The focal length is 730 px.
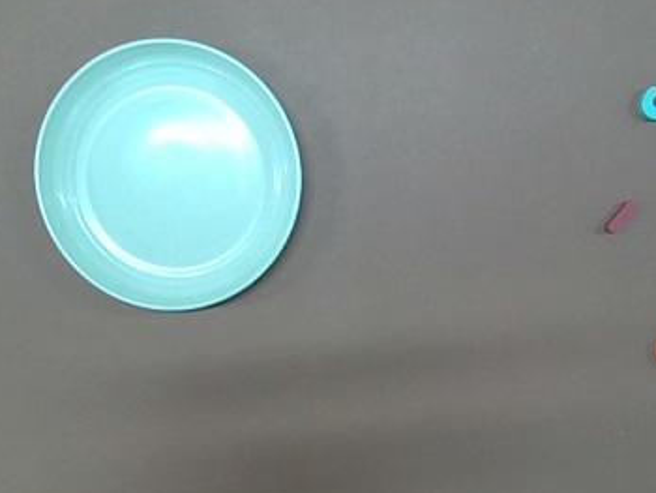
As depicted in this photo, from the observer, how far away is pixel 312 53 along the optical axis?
56.0 centimetres

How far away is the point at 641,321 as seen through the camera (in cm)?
57.3

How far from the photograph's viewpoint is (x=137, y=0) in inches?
21.93

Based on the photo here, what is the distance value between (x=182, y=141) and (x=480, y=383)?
30.0 cm

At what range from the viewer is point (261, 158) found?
558mm

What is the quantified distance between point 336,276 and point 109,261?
0.17 meters

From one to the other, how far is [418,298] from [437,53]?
18.6 centimetres

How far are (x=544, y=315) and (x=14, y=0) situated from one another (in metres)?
0.47

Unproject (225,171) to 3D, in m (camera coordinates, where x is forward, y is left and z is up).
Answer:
(0.560, 0.078, 0.056)

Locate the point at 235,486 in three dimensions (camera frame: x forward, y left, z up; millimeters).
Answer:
(580, 76, -197)

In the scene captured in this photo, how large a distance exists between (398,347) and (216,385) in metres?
0.15

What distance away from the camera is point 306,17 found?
558 mm

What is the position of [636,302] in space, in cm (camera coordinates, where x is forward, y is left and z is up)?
(57.2, -24.4, -4.5)

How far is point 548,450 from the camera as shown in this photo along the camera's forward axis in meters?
0.58

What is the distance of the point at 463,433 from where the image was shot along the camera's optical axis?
1.896ft

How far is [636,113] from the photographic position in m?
0.56

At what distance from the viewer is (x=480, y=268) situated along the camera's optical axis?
1.871ft

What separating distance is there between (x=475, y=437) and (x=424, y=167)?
0.721 feet
